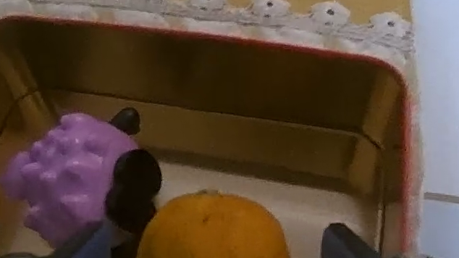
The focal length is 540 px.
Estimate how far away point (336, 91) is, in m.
0.217
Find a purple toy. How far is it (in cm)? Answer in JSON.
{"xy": [62, 177], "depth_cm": 18.7}
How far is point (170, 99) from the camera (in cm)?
24.7
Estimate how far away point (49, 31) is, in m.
0.226
